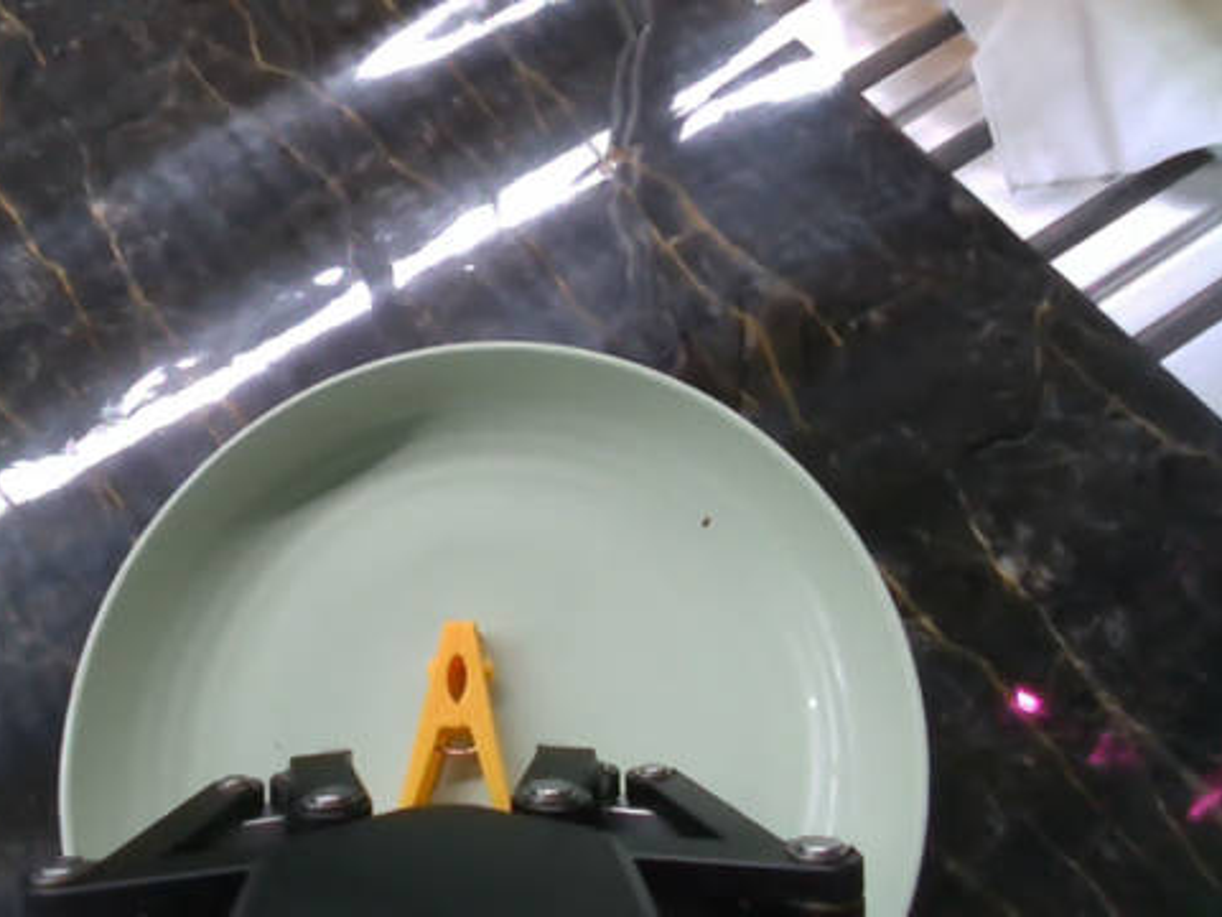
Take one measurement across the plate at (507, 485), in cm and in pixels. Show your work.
Real size ≈ 19.0 cm
Opposite edges: (112, 586), (904, 643)
Size in the image = √((904 − 112)² + (643 − 586)²) = 794 px
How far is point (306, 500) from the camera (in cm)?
31.5
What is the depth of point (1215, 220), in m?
0.323
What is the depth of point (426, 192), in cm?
36.7
